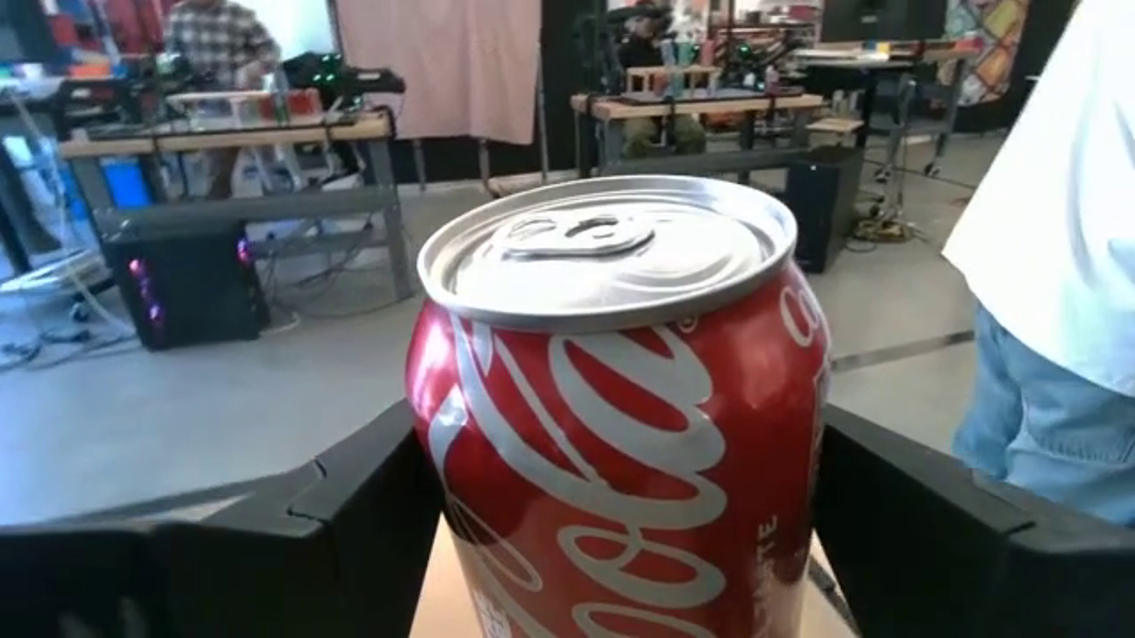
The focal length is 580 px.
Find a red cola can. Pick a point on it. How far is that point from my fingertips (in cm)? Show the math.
Where the fingertips would meet: at (634, 416), depth ≈ 10.9 cm
Red cola can: at (619, 442), depth ≈ 6.7 cm
Forward = object depth − fingertip depth = 6.7 − 10.9 = -4.2 cm
Right of the fingertips ≈ -0.6 cm
Down from the fingertips ≈ -0.4 cm
Straight-line distance = √(forward² + right² + down²) = √((-4.2)² + (-0.6)² + (-0.4)²) = 4.3 cm
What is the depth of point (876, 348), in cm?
237.1
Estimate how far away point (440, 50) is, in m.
4.010
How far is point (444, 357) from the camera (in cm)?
7.6
